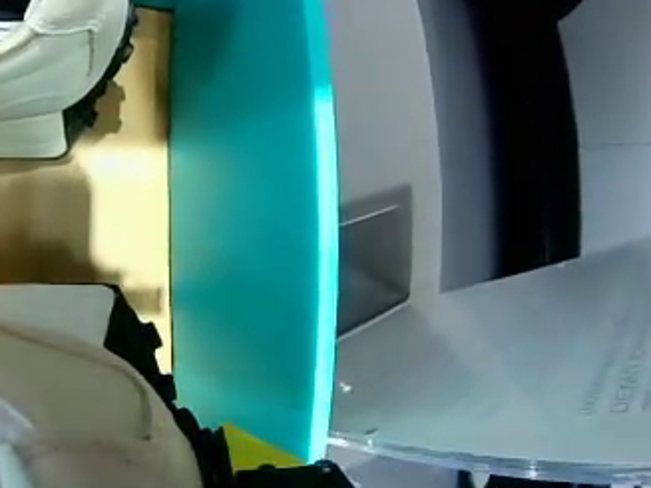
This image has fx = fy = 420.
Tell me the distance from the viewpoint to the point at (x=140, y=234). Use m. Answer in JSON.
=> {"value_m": 0.221}
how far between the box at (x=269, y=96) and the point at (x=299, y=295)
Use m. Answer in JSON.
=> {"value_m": 0.073}
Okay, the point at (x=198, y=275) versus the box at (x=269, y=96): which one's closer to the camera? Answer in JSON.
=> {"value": "box at (x=269, y=96)"}
